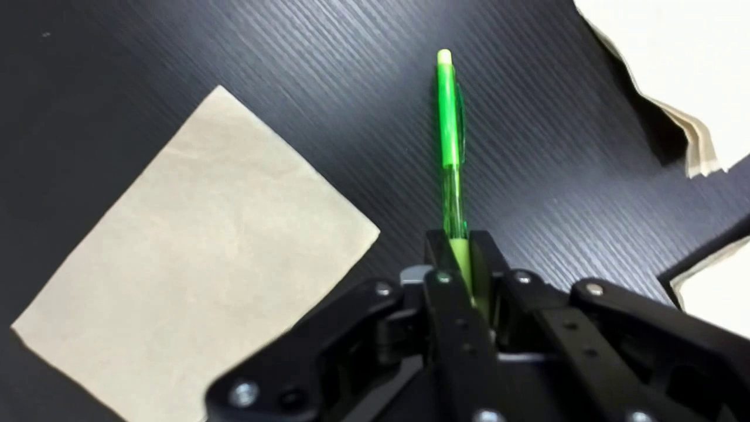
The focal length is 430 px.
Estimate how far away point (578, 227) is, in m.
0.220
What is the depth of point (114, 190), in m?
0.209
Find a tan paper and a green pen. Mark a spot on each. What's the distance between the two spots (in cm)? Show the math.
Tan paper: at (230, 238), depth ~ 21.5 cm
Green pen: at (449, 94), depth ~ 19.2 cm
Gap in the image plane ~ 12.4 cm
Depth gap = 21.5 - 19.2 = 2.3 cm
Distance = sqrt(gap in the image plane**2 + depth gap**2) = sqrt(12.4**2 + 2.3**2) = 12.6 cm
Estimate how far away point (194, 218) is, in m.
0.212
